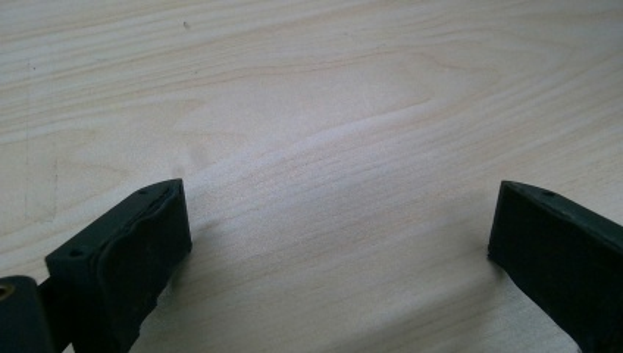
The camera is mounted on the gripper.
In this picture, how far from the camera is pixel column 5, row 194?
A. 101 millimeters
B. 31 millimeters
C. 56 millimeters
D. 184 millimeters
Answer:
A
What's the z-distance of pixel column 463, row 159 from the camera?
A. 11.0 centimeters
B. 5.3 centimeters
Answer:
A
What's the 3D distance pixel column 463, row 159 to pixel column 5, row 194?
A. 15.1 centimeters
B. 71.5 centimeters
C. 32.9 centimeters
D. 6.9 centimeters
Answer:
A
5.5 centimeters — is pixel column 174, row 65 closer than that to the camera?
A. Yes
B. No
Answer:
B
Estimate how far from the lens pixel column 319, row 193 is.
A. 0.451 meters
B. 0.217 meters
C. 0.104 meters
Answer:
C
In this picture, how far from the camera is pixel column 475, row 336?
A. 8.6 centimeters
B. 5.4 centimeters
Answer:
A
